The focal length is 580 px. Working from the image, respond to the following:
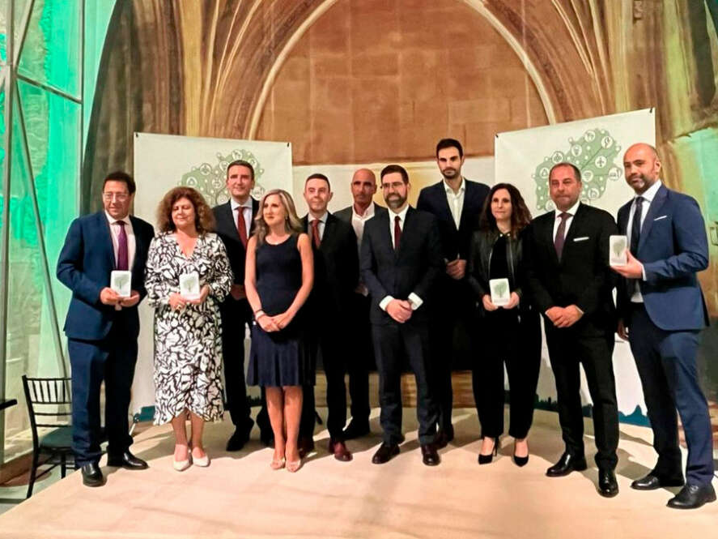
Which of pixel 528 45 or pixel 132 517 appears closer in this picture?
pixel 132 517

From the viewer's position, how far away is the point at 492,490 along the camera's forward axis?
3.28m

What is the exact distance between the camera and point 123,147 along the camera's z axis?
17.6 feet

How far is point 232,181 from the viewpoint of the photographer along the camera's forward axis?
4021mm

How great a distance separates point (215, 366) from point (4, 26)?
3127 mm

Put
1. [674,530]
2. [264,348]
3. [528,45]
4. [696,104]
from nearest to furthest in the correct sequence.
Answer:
[674,530] < [264,348] < [696,104] < [528,45]

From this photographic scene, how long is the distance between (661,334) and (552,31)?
131 inches

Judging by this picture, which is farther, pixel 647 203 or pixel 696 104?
pixel 696 104

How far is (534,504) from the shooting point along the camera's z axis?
3070 mm

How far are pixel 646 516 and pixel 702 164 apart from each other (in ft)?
9.05

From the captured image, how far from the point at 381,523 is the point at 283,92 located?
4194mm

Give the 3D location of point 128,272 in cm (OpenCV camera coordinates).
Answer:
(-137, 2, 348)

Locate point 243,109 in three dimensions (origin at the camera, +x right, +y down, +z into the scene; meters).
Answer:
(-1.14, -1.57, 5.72)

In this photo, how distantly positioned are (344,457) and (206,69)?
3.94m

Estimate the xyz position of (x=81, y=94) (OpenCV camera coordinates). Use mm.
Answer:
(-2456, -1547, 5171)

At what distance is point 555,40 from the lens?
17.3 ft

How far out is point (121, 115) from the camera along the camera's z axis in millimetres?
5367

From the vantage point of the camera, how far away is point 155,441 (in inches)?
177

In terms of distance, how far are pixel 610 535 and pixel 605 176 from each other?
9.31 feet

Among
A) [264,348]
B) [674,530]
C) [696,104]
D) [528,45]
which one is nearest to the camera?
[674,530]

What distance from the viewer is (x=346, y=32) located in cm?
570

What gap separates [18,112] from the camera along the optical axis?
448cm

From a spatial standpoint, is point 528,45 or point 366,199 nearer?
point 366,199
